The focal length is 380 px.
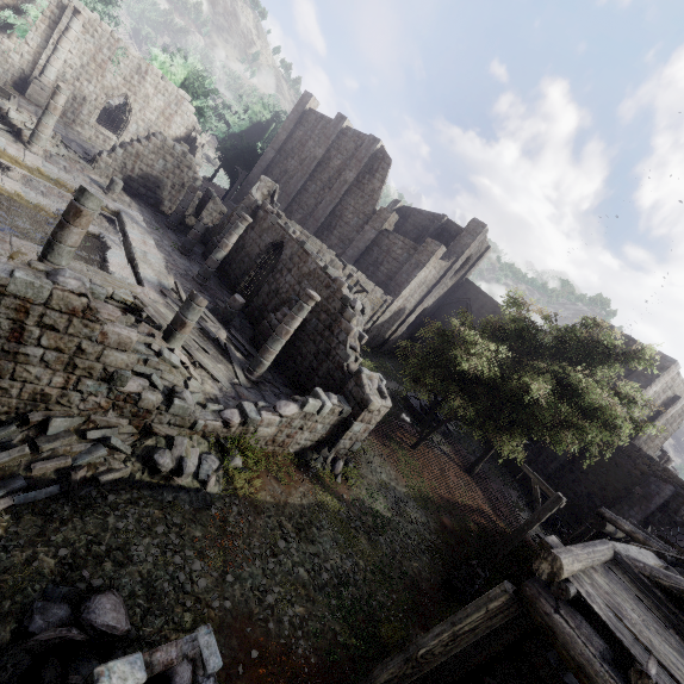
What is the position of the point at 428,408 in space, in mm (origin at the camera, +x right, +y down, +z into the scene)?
(6048, 4630, 26726)

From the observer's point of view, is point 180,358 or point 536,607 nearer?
point 536,607

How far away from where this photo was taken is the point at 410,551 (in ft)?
42.8

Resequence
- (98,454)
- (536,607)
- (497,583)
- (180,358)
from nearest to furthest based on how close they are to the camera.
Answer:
(536,607) < (98,454) < (180,358) < (497,583)

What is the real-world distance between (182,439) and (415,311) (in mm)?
26763

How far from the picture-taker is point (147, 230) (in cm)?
1839

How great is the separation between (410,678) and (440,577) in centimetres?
749

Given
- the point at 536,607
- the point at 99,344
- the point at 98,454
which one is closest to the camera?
the point at 536,607

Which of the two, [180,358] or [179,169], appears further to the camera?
[179,169]

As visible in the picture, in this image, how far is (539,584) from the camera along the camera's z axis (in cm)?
571

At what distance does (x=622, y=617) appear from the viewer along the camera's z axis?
5.46 metres

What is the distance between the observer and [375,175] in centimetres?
3173

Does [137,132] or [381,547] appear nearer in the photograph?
[381,547]

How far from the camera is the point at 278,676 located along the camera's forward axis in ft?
23.3

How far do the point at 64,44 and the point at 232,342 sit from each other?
25075 mm

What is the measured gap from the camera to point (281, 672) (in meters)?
7.20

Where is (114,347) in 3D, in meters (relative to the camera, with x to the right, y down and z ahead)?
(-4.50, 0.11, 7.49)

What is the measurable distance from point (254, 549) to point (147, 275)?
417 inches

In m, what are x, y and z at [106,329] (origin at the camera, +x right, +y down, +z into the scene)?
(-4.49, -0.24, 7.22)

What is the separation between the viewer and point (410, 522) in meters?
14.5

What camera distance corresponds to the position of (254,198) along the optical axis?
21.8 meters

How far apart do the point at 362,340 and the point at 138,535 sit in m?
9.96

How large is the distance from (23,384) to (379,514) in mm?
11156
